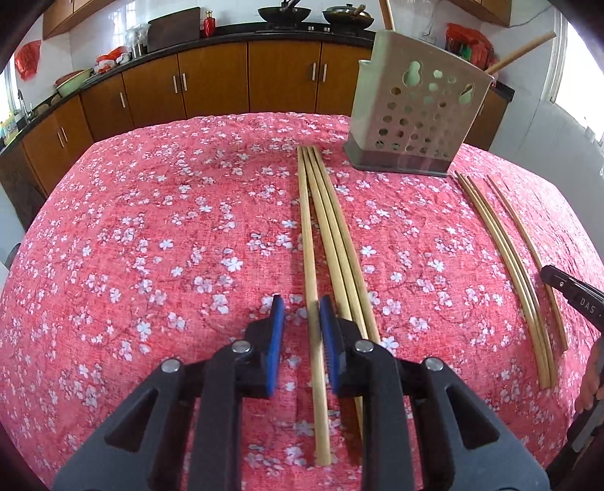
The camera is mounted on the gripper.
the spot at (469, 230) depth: 7 in.
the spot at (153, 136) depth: 10 in.
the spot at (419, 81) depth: 6 in.
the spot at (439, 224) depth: 7 in.
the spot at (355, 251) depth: 6 in.
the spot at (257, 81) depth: 40 in.
